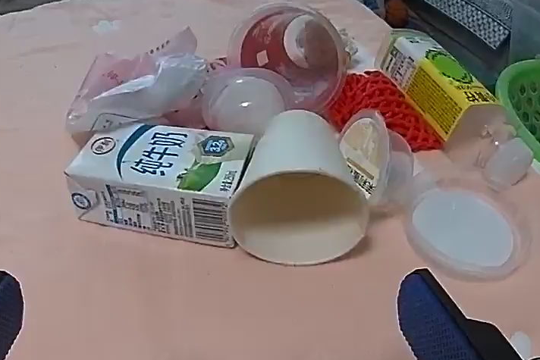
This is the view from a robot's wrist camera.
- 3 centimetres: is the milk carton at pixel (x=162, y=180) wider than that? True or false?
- True.
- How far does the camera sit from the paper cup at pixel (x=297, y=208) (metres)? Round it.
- 0.26 metres.
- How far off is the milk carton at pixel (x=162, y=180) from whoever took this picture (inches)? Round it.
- 10 inches.
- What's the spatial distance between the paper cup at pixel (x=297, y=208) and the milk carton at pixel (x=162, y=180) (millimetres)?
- 78 millimetres.
